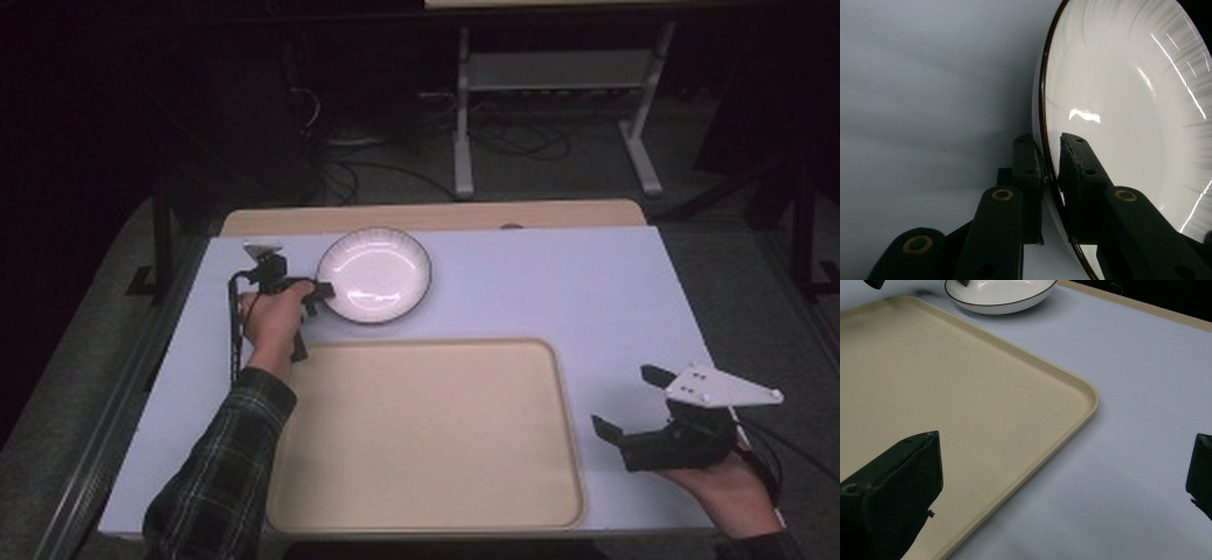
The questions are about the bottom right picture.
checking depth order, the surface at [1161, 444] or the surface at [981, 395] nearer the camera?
The surface at [1161, 444]
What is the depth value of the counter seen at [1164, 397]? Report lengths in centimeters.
Around 26.0 cm
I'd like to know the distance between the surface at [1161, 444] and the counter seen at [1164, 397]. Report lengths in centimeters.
Around 6.7 cm
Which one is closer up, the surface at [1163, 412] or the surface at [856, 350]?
The surface at [1163, 412]
